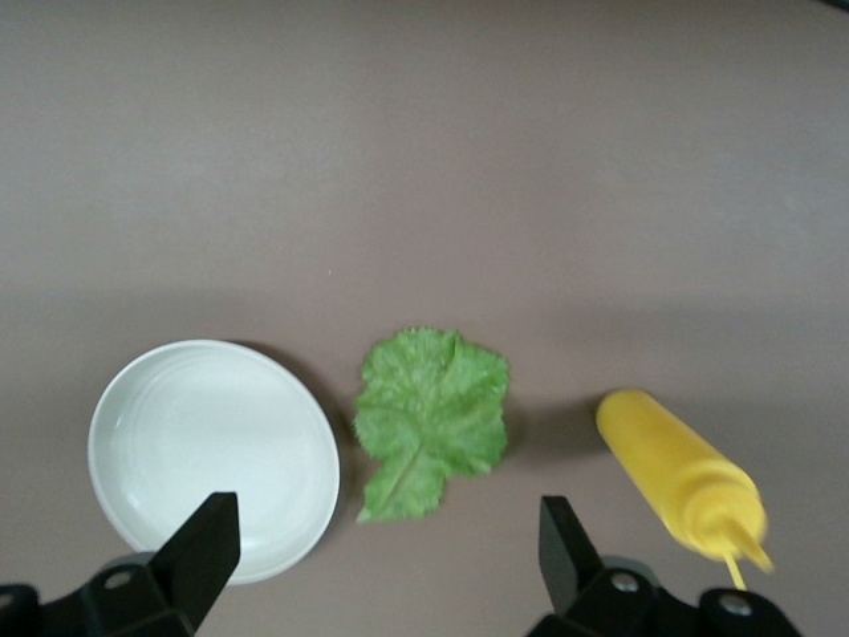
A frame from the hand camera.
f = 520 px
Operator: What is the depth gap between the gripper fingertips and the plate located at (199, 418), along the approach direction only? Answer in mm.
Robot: 251
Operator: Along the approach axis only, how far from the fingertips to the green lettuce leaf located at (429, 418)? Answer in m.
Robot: 0.218
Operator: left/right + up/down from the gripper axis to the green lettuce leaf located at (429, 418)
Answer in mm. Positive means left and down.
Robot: [-14, 39]
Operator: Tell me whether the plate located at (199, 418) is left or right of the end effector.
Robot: left
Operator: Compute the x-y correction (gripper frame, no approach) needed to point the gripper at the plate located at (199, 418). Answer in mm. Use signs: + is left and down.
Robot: [173, 50]
